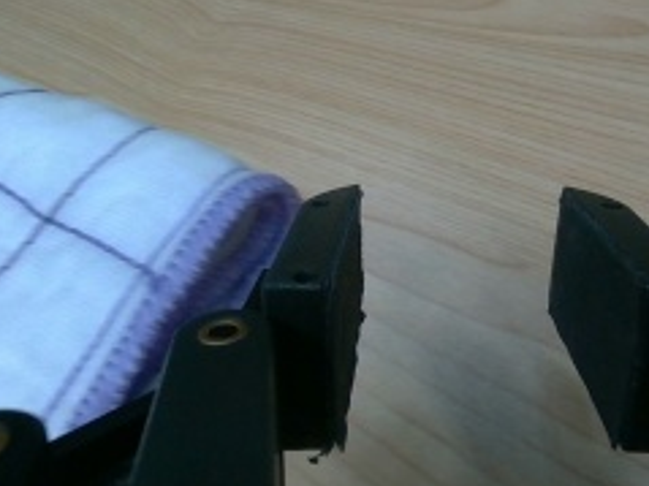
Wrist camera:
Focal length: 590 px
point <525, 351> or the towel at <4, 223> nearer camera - point <525, 351>
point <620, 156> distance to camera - 14.3cm
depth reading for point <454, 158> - 15.6cm
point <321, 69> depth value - 18.9cm
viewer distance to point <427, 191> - 15.2cm
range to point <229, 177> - 13.3cm
